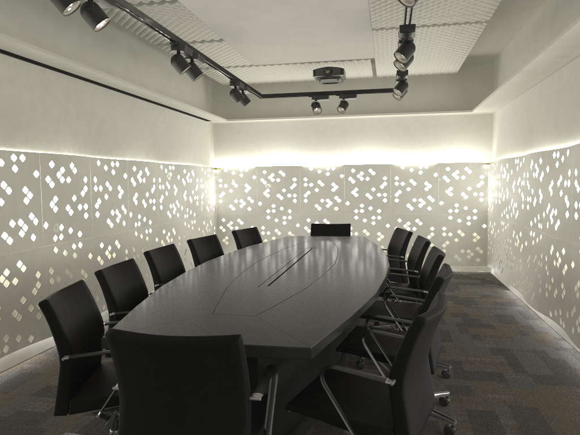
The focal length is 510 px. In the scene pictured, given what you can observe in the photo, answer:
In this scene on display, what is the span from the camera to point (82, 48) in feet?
13.4

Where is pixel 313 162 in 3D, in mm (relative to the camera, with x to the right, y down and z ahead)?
(313, -747, 6862)

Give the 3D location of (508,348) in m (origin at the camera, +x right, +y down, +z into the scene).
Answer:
(1.54, 0.92, 3.56)

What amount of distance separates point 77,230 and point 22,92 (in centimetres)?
109

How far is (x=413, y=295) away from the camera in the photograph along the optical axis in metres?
3.63

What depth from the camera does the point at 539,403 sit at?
267cm

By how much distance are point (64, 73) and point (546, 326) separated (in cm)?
426

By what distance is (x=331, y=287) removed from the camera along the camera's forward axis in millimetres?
2532

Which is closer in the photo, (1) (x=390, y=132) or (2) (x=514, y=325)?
(2) (x=514, y=325)

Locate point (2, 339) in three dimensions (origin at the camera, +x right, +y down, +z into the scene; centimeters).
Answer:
(-180, 77, 318)

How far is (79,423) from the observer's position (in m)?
2.51

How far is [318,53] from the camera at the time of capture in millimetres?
3834

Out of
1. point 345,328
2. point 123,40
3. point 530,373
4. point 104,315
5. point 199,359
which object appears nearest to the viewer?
point 199,359

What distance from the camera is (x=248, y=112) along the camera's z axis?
275 inches

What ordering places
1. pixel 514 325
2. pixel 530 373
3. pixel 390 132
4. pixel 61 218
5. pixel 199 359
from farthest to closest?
pixel 390 132 > pixel 514 325 > pixel 61 218 > pixel 530 373 > pixel 199 359

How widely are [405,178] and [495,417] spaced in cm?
428

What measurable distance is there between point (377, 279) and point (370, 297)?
1.45 feet

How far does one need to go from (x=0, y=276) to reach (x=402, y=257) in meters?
2.98

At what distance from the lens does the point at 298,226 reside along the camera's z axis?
22.8ft

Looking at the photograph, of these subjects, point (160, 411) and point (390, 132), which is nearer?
point (160, 411)

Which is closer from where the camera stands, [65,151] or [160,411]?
[160,411]

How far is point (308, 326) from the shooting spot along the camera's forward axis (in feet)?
6.07

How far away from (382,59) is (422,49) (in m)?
0.50
